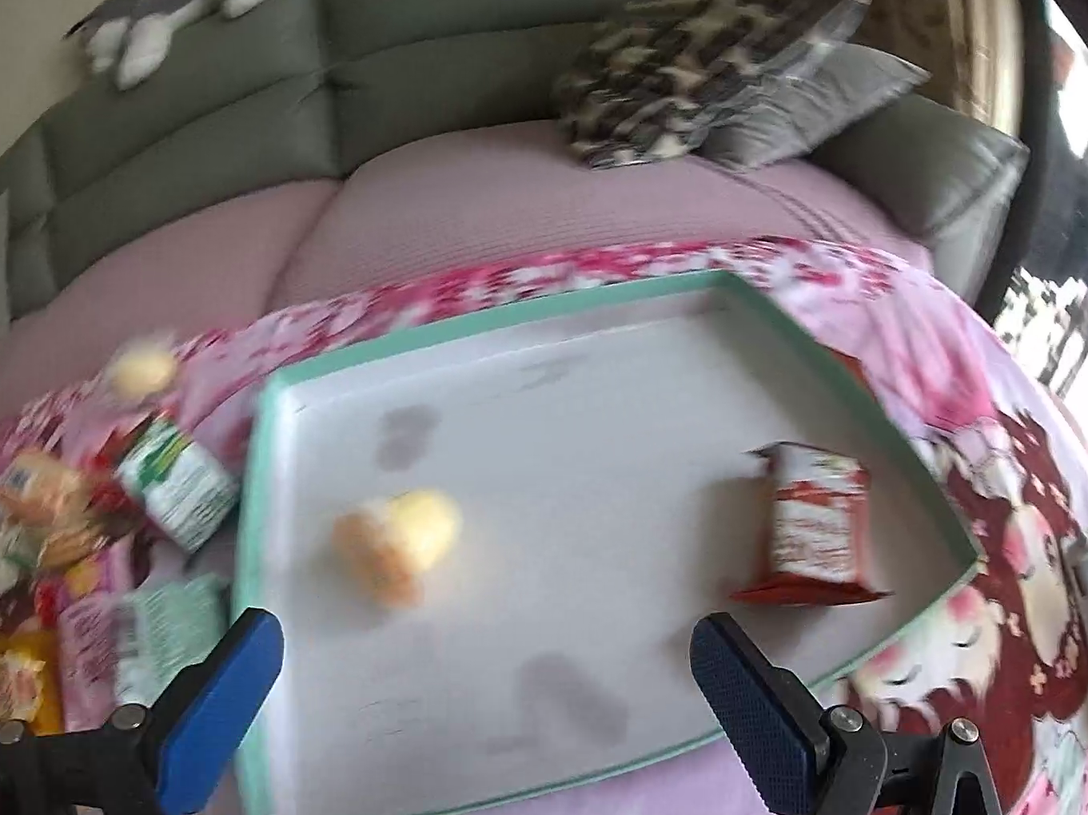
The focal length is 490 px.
Horizontal move in the image needed to bring the jelly cup to the red-and-white snack packet: right.
versus the round yellow snack, the red-and-white snack packet in camera depth: closer
Since the round yellow snack won't move, the red-and-white snack packet must go to the left in the image to meet it.
the depth move for the round yellow snack to reach the jelly cup, relative to the camera, is closer
Sliding the jelly cup over to the round yellow snack would move it in the image in this vertical direction: up.
The way the red-and-white snack packet must go, vertically in the frame, to land at the round yellow snack is up.
To reach the red-and-white snack packet, the teal-rimmed tray at x=255, y=465 would have to move horizontally in the image, toward the right.
